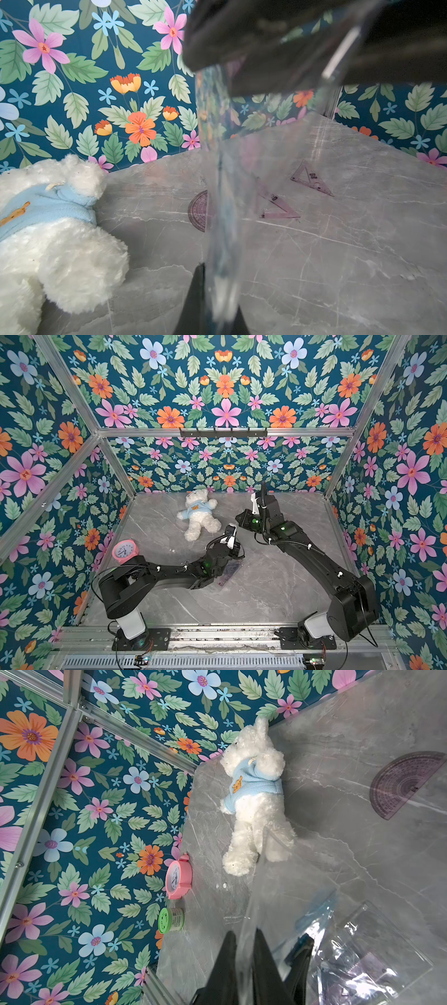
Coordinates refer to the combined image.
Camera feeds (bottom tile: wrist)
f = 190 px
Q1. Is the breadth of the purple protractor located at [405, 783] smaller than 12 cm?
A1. Yes.

